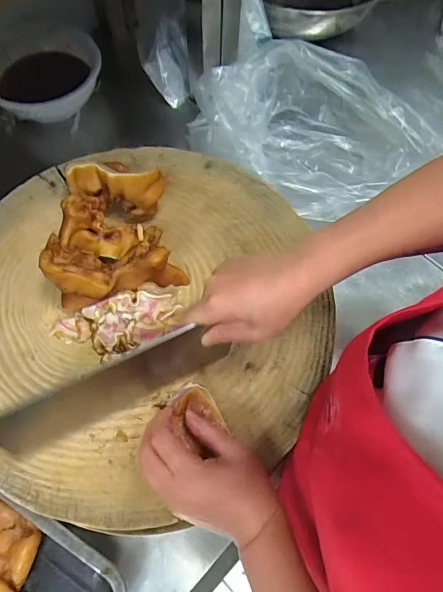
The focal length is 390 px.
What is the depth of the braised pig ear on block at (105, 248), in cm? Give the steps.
Edges: (39, 260), (161, 231)
True size ≈ 15.0 cm
Size in the image = √((161 − 39)² + (260 − 231)²) = 125 px
Distance from the camera = focal length × true size / size in the image = 390 × 15.0 / 125 = 46.8 cm
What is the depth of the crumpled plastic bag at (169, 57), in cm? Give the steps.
Edges: (168, 17), (172, 108)
True size ≈ 15.8 cm
Size in the image = √((172 − 168)² + (108 − 17)²) = 91 px
Distance from the camera = focal length × true size / size in the image = 390 × 15.8 / 91 = 67.7 cm
